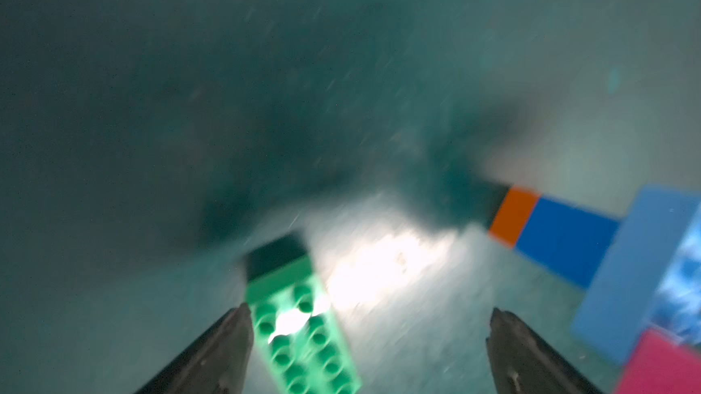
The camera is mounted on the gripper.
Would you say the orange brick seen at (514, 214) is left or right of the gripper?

right

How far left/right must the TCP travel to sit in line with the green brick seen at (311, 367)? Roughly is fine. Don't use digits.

three centimetres left

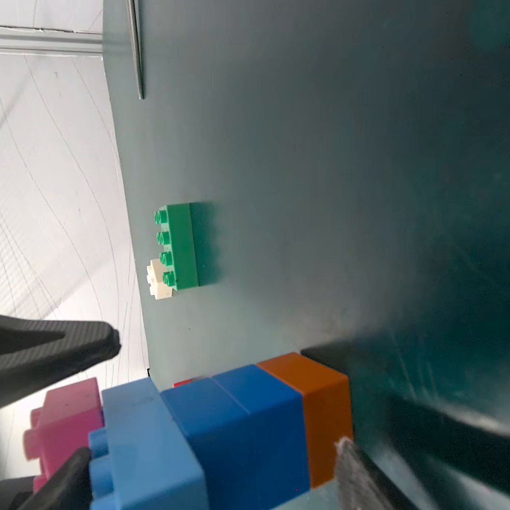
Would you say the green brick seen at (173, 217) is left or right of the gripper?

left

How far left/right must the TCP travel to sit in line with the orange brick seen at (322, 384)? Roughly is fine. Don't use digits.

four centimetres right

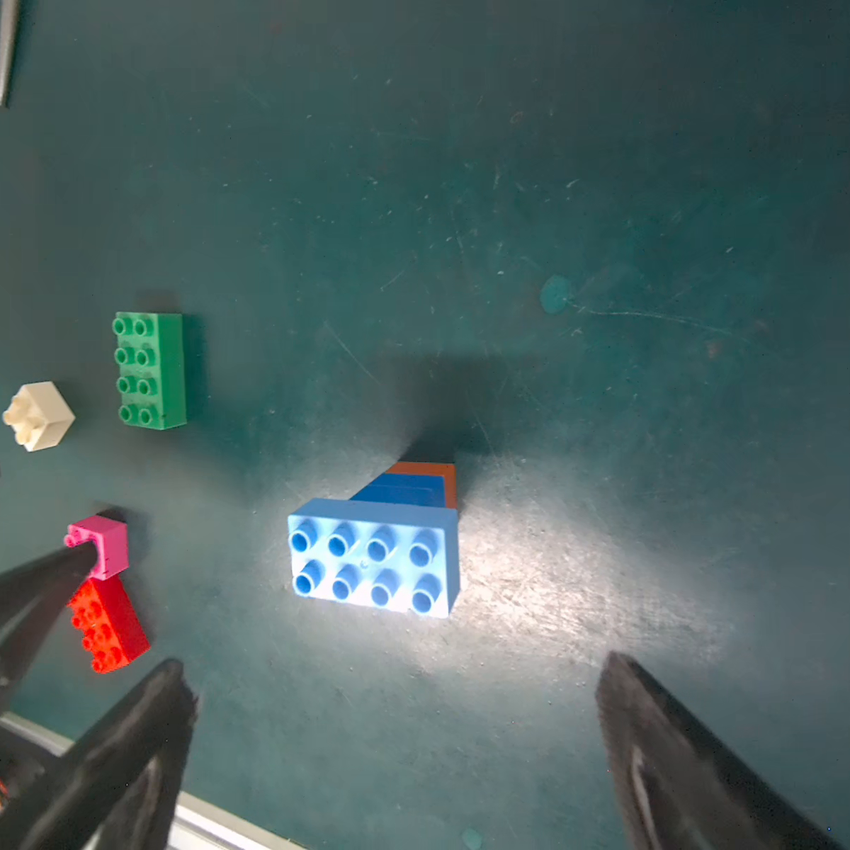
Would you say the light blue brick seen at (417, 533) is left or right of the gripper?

right

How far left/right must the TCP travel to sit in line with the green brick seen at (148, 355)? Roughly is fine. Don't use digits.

fourteen centimetres left

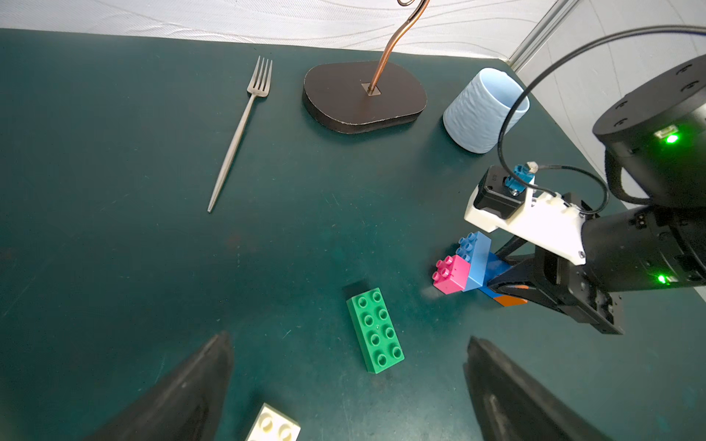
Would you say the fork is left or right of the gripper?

left

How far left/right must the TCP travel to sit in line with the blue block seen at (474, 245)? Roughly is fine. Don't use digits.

fourteen centimetres right

